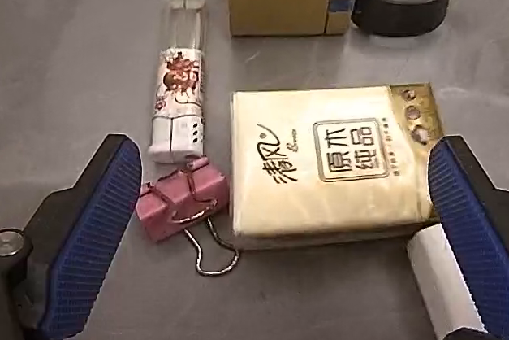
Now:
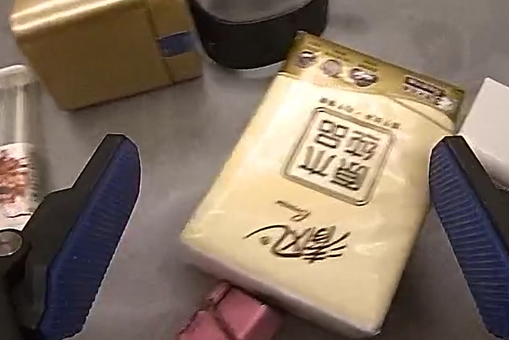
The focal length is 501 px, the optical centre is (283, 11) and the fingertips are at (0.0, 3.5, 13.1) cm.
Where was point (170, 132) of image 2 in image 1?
[314, 70]
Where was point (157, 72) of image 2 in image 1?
[317, 22]
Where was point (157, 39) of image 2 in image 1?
out of view
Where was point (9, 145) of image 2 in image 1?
[183, 49]
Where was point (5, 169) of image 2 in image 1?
[179, 66]
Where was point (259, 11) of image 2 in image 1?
out of view
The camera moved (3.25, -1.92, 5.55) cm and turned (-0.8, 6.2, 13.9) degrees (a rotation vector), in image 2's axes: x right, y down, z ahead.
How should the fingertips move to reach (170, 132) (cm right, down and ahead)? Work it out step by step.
Match in image 1: (314, 70)
Lens distortion: small
With the camera's turn undone = (314, 70) rotated by (0.8, -6.2, -13.9) degrees = (273, 60)
Parallax in x = 273 - 170 = 103 px
Pixels from centre = 273 - 283 = -10 px
Depth = (focal length * move right - pixels from centre * move ahead) / parallax = (501 * 3.25 - (-10) * 5.55) / 103 = (1628.25 - (-55.5)) / 103 = 1683.75 / 103 = 16.3 cm
Right of the camera ≈ -3.8 cm
Down from the camera ≈ 4.1 cm
Offset = (right, down, depth) - fingertips = (-3.8, 4.1, 16.3) - (0.0, 3.5, 13.1) = (-3.8, 0.6, 3.2) cm
If I closed now, would that point be between the fingertips? no
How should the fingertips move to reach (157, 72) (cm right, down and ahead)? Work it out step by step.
Match in image 1: (317, 22)
Lens distortion: small
With the camera's turn undone = (317, 22) rotated by (0.8, -6.2, -13.9) degrees = (264, 13)
Parallax in x = 264 - 157 = 107 px
Pixels from centre = 264 - 283 = -19 px
Depth = (focal length * move right - pixels from centre * move ahead) / parallax = (501 * 3.25 - (-19) * 5.55) / 107 = (1628.25 - (-105.45)) / 107 = 1733.7 / 107 = 16.2 cm
Right of the camera ≈ -4.2 cm
Down from the camera ≈ 2.1 cm
Offset = (right, down, depth) - fingertips = (-4.2, 2.1, 16.2) - (0.0, 3.5, 13.1) = (-4.2, -1.4, 3.1) cm
If I closed now, would that point be between the fingertips? no
